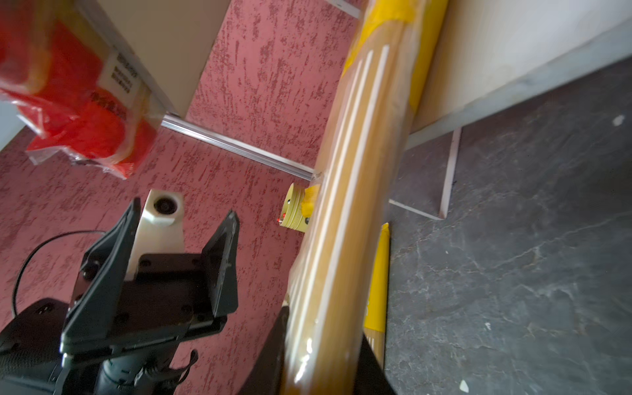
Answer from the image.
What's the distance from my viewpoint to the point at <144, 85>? Its depth is about 0.164 meters.
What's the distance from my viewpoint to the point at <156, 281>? Its depth is about 0.187 meters.
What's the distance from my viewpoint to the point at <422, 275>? Its depth is about 0.293 meters.
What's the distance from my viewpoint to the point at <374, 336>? Its depth is about 0.318 meters.
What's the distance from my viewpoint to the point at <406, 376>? Its depth is about 0.270 meters.
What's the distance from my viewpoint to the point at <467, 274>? Its depth is about 0.237 meters.
